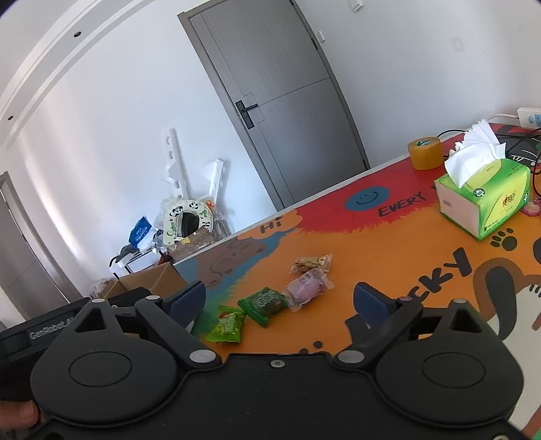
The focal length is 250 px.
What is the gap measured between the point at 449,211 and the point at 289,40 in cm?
184.6

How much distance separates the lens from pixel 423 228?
0.32 meters

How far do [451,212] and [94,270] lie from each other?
115.03 inches

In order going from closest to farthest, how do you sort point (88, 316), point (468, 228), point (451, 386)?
point (451, 386), point (88, 316), point (468, 228)

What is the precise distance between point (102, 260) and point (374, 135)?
8.817 feet

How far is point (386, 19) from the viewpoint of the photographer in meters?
0.71

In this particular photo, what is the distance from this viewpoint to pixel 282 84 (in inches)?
66.01

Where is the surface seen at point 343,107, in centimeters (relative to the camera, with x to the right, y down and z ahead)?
(51.1, -90.6, 177.6)

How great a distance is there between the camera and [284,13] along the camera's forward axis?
143.0 centimetres

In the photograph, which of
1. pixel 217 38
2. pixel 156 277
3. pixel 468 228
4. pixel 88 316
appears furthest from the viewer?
pixel 217 38

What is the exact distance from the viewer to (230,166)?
187.9 centimetres

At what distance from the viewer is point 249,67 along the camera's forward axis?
5.244ft

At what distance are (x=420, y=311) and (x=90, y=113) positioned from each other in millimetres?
2401

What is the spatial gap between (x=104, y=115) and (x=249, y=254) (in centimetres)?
199.5

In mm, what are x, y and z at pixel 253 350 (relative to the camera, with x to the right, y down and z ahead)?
(-30, 153, 278)

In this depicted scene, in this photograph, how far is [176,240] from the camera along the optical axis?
171.8 centimetres

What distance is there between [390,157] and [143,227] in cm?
198.0

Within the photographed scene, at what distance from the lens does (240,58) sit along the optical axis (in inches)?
61.61

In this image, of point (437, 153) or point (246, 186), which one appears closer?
point (437, 153)

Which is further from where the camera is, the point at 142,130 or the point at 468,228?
the point at 142,130

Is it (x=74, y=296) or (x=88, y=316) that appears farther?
(x=74, y=296)

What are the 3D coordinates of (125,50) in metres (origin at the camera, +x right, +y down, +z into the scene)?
(-1.217, -1.385, 1.387)

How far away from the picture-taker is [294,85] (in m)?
1.69
